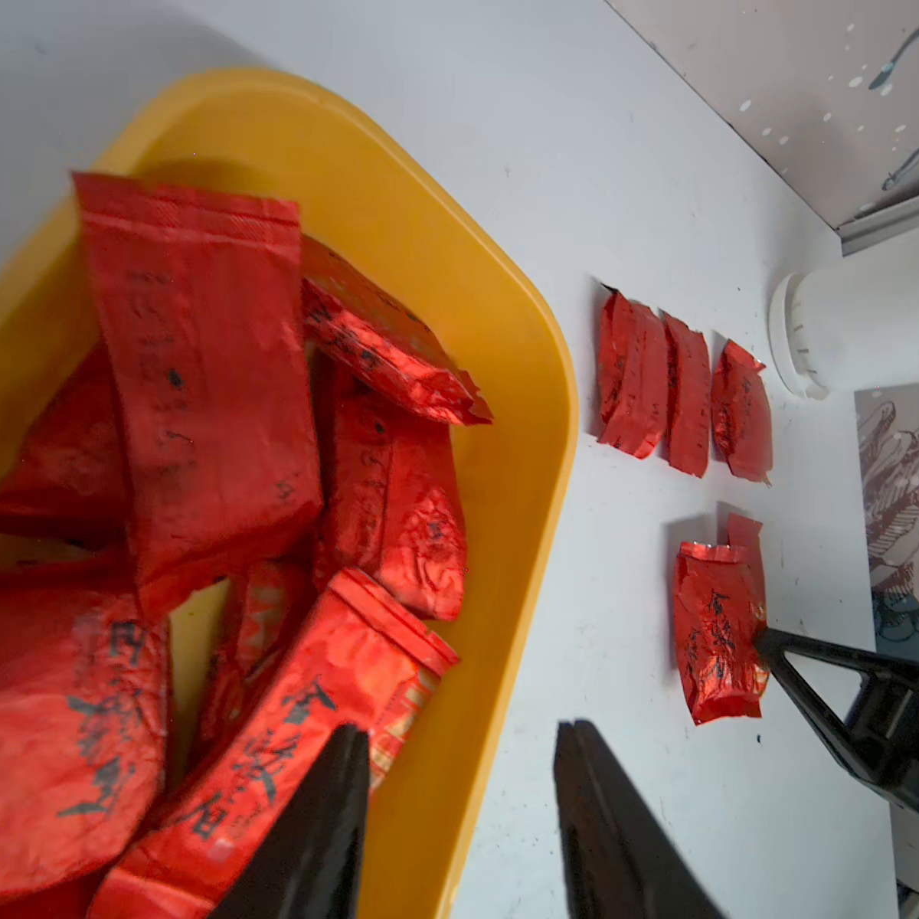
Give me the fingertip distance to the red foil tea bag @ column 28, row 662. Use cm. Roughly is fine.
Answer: about 11 cm
